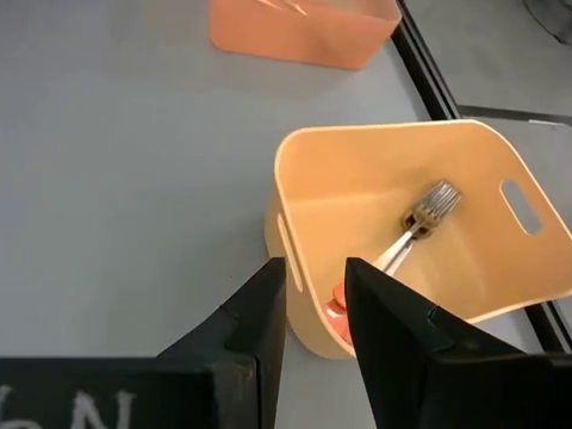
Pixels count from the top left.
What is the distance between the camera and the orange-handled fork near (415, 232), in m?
Somewhere near 0.318 m.

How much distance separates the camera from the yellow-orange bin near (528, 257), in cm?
It's about 28.7 cm away.

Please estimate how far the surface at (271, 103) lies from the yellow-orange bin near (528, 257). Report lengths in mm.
Estimated: 249 mm.

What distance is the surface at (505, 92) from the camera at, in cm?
Somewhere near 209.8 cm.

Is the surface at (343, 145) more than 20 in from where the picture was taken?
No

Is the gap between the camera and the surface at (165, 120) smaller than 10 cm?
No

